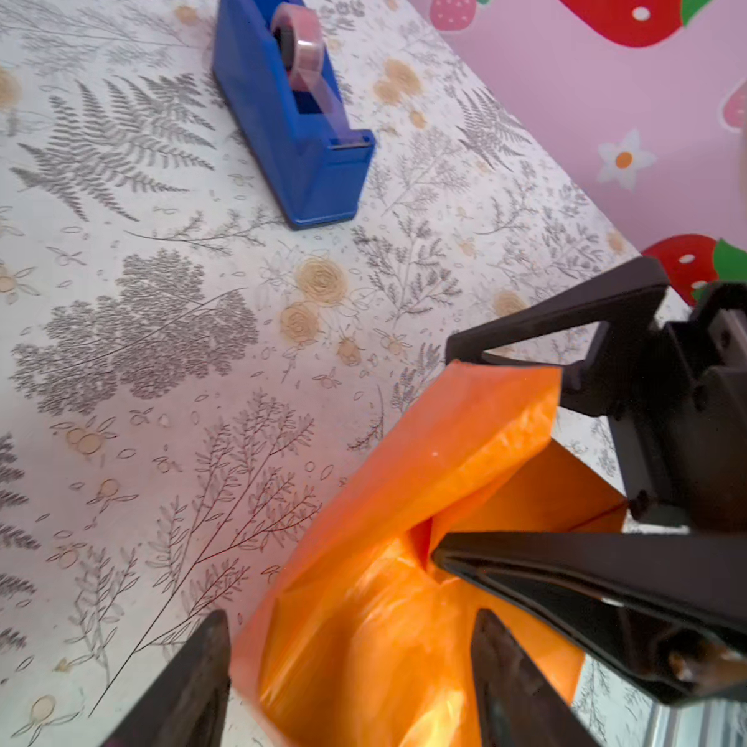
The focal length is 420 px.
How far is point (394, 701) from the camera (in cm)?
10.7
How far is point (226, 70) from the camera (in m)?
0.318
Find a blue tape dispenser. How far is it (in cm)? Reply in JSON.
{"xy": [274, 71], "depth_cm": 27.8}
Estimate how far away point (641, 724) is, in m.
0.288
